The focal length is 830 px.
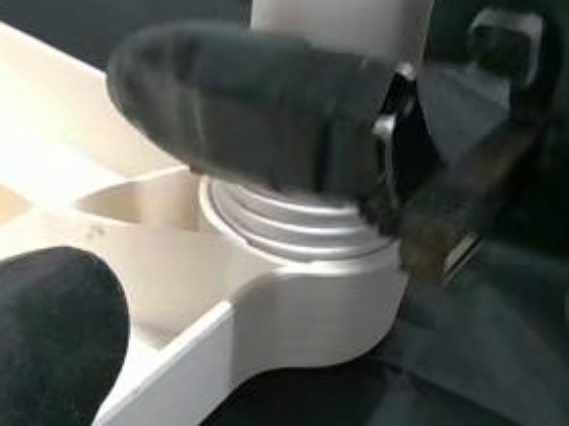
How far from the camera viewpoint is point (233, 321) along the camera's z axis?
0.17 metres

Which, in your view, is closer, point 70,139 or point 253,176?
point 253,176

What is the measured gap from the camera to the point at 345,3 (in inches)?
5.74

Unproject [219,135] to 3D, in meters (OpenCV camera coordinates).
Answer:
(-0.010, -0.012, 0.132)

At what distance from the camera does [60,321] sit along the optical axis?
8.1cm

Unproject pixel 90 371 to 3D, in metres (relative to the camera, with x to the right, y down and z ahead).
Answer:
(-0.020, 0.017, 0.086)

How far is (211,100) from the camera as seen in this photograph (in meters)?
0.13

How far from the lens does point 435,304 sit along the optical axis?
0.22 metres

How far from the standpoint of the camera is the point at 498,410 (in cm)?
19.2

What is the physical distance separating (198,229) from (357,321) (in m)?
0.04

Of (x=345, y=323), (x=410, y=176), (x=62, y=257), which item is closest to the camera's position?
(x=62, y=257)

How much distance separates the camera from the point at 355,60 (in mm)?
122

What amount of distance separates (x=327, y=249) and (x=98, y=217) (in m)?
0.05

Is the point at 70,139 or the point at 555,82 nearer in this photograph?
the point at 555,82

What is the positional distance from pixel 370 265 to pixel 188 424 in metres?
0.05

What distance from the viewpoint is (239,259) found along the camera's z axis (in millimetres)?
174

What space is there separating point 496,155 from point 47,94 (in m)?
0.13

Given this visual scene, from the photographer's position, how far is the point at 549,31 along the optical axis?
0.12 m

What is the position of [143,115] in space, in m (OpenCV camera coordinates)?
(-0.024, -0.017, 0.141)

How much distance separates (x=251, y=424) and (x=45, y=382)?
11.2 cm

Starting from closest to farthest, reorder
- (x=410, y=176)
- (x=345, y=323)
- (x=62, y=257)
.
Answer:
(x=62, y=257)
(x=410, y=176)
(x=345, y=323)

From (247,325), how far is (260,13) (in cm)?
6.3

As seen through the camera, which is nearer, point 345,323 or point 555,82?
point 555,82
